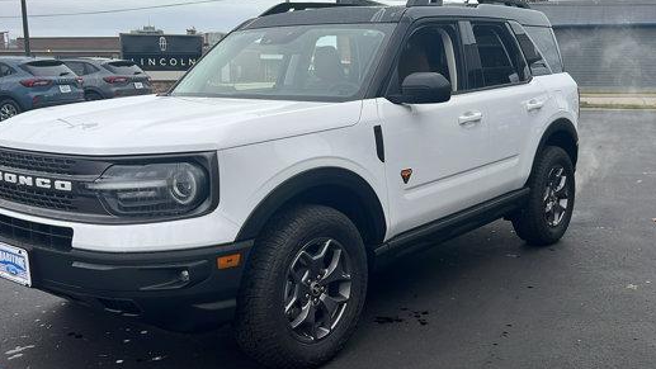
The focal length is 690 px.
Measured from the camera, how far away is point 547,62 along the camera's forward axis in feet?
19.1

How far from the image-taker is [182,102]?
4.27 metres

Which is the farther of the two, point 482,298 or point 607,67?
point 607,67

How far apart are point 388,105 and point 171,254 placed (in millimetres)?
1602

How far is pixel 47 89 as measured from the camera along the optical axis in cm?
1559

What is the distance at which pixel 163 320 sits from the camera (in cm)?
311

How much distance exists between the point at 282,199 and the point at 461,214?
5.58ft

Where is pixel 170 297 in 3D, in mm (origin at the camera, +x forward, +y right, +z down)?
(3011, -681, 490)

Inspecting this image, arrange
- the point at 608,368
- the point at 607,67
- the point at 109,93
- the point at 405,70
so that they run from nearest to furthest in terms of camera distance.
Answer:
the point at 608,368 < the point at 405,70 < the point at 109,93 < the point at 607,67

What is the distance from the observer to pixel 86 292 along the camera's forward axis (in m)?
3.06

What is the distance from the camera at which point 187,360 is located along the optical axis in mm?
3802

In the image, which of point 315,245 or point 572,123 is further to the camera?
point 572,123

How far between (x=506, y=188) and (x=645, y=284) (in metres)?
1.19

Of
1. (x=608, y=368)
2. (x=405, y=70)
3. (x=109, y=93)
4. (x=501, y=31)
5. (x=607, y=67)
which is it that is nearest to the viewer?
(x=608, y=368)

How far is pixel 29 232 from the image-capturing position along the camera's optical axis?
10.9ft

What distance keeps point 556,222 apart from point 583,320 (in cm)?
179

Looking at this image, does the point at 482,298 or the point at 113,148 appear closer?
the point at 113,148

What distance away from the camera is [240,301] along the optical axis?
3.26 metres

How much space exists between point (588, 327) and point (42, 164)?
10.4 ft

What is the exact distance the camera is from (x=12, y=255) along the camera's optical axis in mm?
3363

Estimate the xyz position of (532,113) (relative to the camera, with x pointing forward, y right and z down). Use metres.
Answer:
(5.27, 1.59, -0.55)

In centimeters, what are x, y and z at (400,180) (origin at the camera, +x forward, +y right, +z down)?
(399, 42, -2)

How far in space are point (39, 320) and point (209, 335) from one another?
3.79 feet
